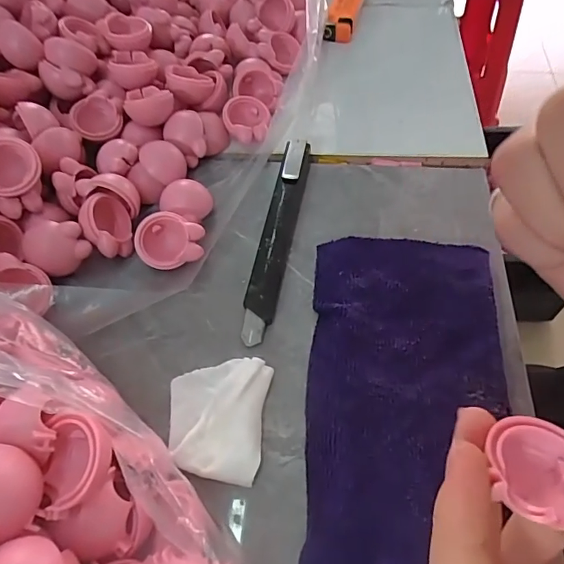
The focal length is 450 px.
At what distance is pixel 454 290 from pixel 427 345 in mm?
34

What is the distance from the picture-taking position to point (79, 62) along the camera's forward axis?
0.896 feet

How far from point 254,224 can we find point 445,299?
111mm

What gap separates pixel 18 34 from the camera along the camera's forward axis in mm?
273

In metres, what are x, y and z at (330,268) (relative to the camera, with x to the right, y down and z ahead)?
(0.025, -0.007, 0.230)

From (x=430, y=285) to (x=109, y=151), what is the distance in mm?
191

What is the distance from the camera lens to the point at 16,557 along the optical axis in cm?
12.8

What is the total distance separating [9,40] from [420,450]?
0.317 meters

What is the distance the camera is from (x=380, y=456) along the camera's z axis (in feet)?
0.578

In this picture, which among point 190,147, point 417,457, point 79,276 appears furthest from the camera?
point 190,147

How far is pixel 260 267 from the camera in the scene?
23.1 cm

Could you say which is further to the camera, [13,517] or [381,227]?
[381,227]

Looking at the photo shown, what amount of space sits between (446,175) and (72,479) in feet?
0.809

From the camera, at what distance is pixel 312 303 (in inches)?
8.96

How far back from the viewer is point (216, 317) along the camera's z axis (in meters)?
0.226

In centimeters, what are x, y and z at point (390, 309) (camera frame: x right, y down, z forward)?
(5.2, 1.3, 21.5)

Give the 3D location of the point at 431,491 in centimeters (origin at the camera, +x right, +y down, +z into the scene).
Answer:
(5.6, 7.8, 16.7)

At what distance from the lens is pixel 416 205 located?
26.0 cm

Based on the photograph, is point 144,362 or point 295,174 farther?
point 295,174

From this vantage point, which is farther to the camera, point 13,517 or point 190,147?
point 190,147

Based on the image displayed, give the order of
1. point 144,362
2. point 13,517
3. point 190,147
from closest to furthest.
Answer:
point 13,517, point 144,362, point 190,147

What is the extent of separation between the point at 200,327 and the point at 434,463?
0.397ft

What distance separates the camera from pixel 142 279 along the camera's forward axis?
9.57 inches
